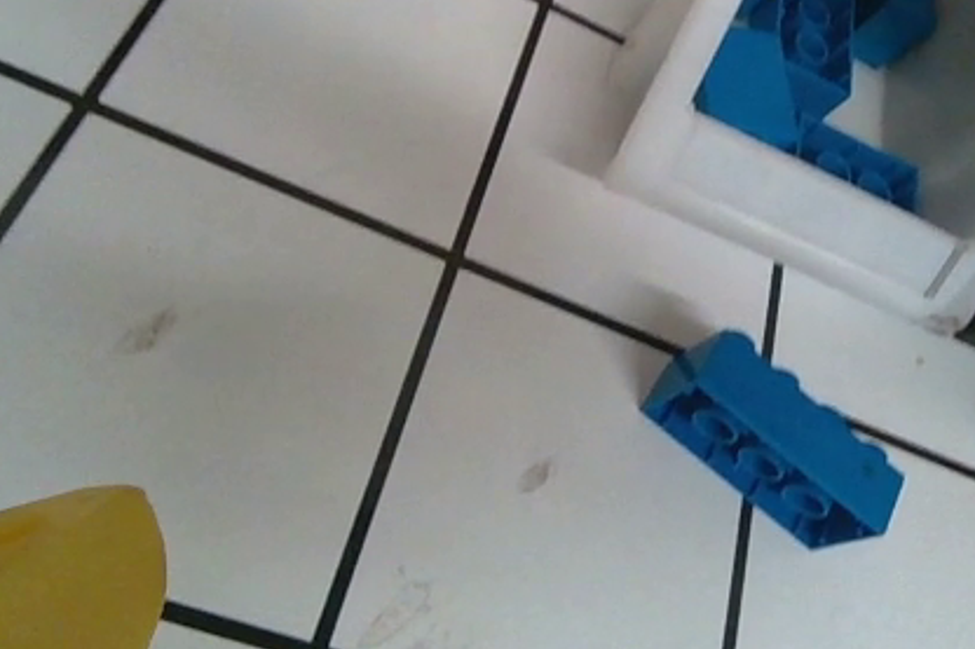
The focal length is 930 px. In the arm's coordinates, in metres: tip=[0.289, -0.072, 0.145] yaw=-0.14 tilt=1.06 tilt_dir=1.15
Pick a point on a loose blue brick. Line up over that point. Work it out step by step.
Loose blue brick: pixel (776, 436)
Where the gripper would land: (329, 637)
Offset right in the picture ≈ 0.098 m
Offset up in the picture ≈ 0.048 m
Picture right, in the arm's axes = (cos(yaw), sin(yaw)) = (cos(-0.14), sin(-0.14)) = (0.990, -0.140)
Picture up, in the arm's axes = (-sin(yaw), cos(yaw)) = (0.140, 0.990)
Move = offset right · picture right + offset up · picture up = 0.098 · (0.990, -0.140) + 0.048 · (0.140, 0.990) = (0.104, 0.034) m
Goal = tip + move = (0.289, -0.072) + (0.104, 0.034) = (0.393, -0.038) m
Length of the move = √(0.104² + 0.034²) = 0.109 m
Lined up already (within 0.02 m)? 0.109 ≥ 0.02, so no
